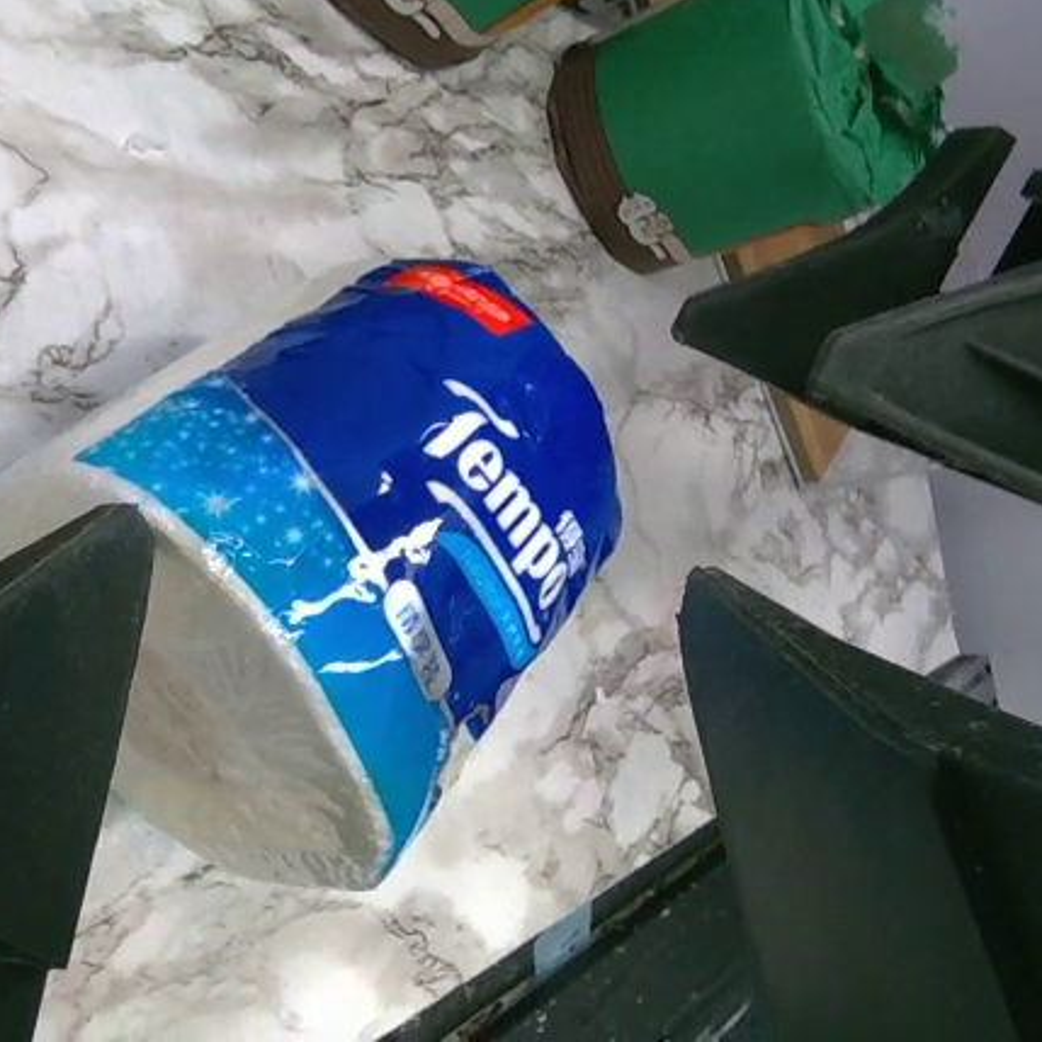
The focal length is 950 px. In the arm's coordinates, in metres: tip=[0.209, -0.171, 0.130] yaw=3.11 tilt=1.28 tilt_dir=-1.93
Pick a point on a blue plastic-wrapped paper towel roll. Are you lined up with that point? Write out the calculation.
Blue plastic-wrapped paper towel roll: at (377, 494)
Going straight down, the gripper lands at: (359, 596)
Offset right in the picture ≈ 0.004 m
Offset up in the picture ≈ 0.018 m
Picture right, in the arm's axes = (cos(yaw), sin(yaw)) = (cos(3.11), sin(3.11)) = (-1.000, 0.032)
Picture up, in the arm's axes = (-sin(yaw), cos(yaw)) = (-0.032, -1.000)
Move = offset right · picture right + offset up · picture up = 0.004 · (-1.000, 0.032) + 0.018 · (-0.032, -1.000) = (-0.005, -0.018) m
Target = tip + move = (0.209, -0.171) + (-0.005, -0.018) = (0.204, -0.189) m
Distance to move = √((-0.005)² + (-0.018)²) = 0.019 m
Lined up (within 0.02 m)? 0.019 < 0.02, so yes
